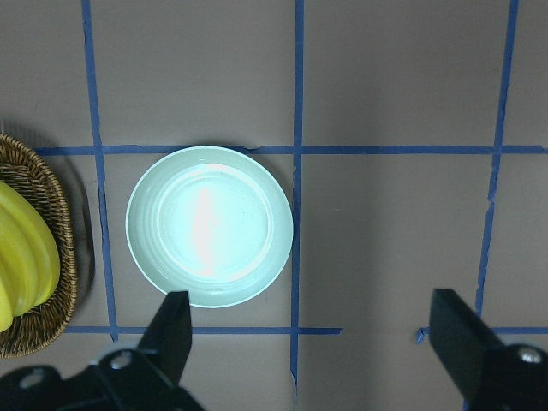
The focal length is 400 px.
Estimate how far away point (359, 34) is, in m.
0.452
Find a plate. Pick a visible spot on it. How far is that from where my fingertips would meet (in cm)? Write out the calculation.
Where the fingertips would meet: pixel (309, 301), depth ≈ 15.9 cm
Plate: pixel (210, 222), depth ≈ 48.8 cm
Ahead = object depth - fingertip depth = 48.8 - 15.9 = 32.9 cm
Right of the fingertips ≈ -9.7 cm
Down from the fingertips ≈ -1.7 cm
Straight-line distance = sqrt(ahead^2 + right^2 + down^2) = sqrt(32.9^2 + (-9.7)^2 + (-1.7)^2) = 34.3 cm
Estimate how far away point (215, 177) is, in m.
0.474
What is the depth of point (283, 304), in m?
0.516
